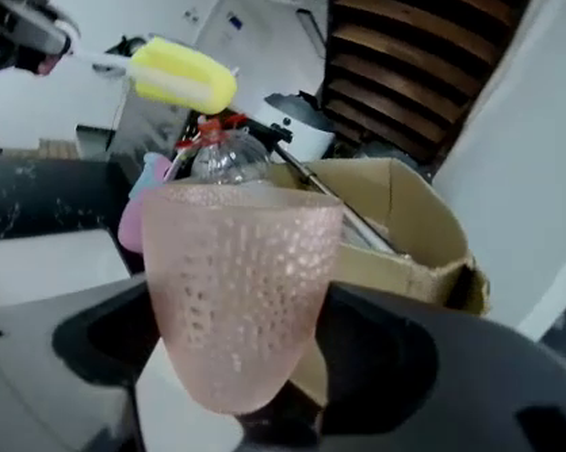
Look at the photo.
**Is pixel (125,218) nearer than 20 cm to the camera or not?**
No

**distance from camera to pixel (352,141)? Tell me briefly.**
About 207 cm.

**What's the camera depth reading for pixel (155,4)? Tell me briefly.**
I'd say 88 cm.

